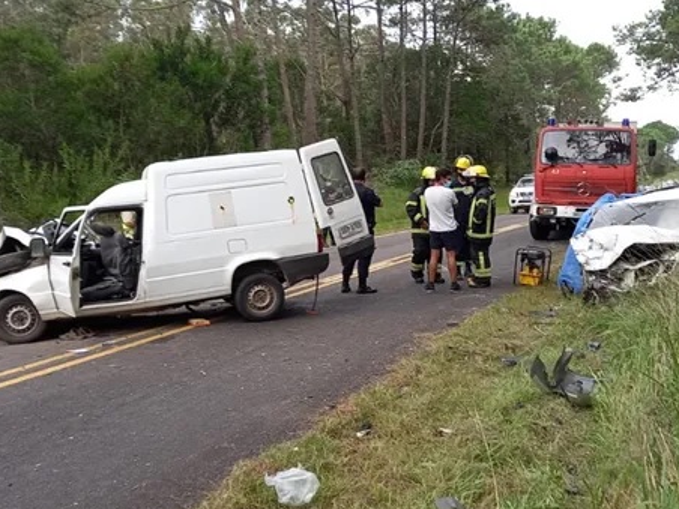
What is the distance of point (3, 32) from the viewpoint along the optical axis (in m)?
22.0

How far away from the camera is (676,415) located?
141 inches

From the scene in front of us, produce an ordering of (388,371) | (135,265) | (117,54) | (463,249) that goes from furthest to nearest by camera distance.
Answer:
1. (117,54)
2. (463,249)
3. (135,265)
4. (388,371)

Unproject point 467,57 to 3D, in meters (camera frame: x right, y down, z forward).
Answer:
(7.33, -11.23, 41.32)

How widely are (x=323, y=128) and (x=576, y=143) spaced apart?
2427 centimetres

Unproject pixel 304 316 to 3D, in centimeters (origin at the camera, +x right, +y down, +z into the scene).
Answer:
(-43, 77, 925)

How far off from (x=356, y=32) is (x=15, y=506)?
38472mm

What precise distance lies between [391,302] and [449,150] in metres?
33.8

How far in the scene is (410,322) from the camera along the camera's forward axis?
846 cm

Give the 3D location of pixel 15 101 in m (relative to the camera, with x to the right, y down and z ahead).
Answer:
(-8.82, -4.20, 20.72)

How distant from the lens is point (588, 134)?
1505cm

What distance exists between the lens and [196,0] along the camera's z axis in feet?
94.5

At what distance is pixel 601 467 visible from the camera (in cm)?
357

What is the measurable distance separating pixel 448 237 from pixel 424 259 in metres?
0.89

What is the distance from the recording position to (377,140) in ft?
133

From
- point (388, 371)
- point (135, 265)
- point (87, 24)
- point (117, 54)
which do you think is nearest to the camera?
point (388, 371)

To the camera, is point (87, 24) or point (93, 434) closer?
point (93, 434)

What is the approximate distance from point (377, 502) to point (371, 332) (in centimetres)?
416

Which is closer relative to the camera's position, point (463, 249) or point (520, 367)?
point (520, 367)

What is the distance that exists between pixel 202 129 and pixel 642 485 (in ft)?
70.0

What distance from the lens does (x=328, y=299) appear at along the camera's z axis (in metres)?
10.3

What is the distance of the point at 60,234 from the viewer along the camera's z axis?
28.6 feet

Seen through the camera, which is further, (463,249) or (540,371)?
(463,249)
